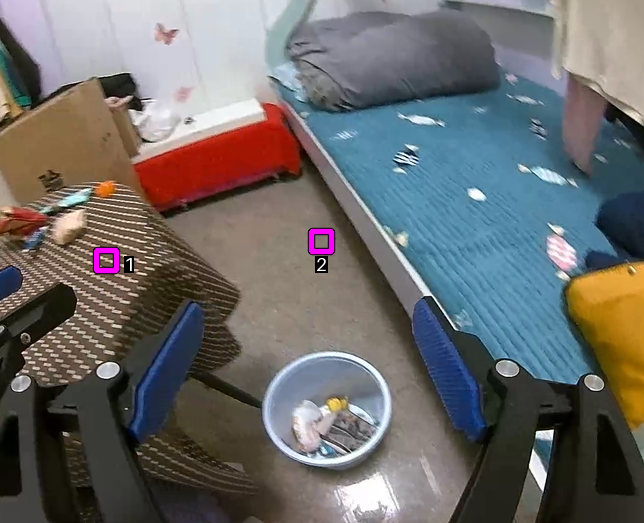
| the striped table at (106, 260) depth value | 30.2 centimeters |
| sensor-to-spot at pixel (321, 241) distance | 131.7 centimeters |
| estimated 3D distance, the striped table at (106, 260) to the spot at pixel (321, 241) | 104.3 centimeters |
